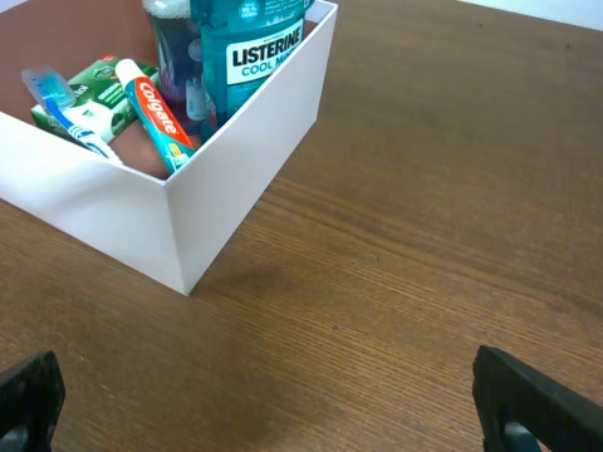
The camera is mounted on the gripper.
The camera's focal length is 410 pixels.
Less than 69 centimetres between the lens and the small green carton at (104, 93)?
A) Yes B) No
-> A
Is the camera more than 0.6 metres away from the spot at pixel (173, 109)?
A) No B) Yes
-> A
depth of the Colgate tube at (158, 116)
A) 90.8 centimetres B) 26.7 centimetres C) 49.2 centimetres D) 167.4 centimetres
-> B
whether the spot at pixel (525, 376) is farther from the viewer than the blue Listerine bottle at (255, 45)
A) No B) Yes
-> A
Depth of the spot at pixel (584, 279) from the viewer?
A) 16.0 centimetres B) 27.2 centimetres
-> B
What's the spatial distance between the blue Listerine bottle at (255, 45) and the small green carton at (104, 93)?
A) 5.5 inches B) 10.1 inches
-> A
